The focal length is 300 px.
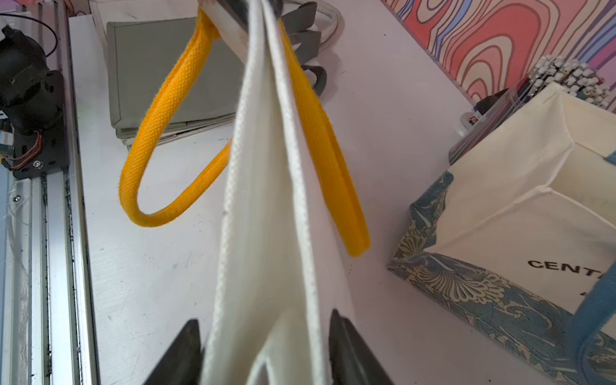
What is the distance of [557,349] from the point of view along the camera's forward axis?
407 millimetres

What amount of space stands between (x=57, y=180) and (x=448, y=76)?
0.75 meters

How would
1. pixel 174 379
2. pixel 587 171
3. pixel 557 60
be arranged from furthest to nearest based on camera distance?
pixel 557 60 > pixel 587 171 > pixel 174 379

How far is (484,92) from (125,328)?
72.0cm

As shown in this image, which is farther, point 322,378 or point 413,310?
point 413,310

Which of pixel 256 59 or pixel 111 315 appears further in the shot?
pixel 111 315

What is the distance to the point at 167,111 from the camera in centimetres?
12.9

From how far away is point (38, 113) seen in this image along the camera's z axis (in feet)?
1.28

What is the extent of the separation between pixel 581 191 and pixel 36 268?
24.17 inches

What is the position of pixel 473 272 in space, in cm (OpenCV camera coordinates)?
(18.5, 8.2, 37.8)

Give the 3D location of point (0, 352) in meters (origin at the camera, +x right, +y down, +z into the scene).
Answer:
(-0.341, 0.166, 0.306)

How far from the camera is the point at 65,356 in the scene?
321 mm

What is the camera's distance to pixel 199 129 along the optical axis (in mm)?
467

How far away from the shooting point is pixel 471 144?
50.3 cm

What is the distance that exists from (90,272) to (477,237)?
0.44 m

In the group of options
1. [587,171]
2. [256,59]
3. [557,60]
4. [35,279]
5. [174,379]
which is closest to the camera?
[174,379]

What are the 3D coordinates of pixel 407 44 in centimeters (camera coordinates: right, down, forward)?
(21.7, -30.9, 67.5)

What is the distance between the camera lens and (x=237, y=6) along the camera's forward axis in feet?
0.31

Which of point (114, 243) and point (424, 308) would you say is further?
point (424, 308)

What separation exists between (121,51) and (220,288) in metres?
0.56

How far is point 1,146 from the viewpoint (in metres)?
0.38

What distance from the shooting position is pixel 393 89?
604 millimetres

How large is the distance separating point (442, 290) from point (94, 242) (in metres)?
0.46
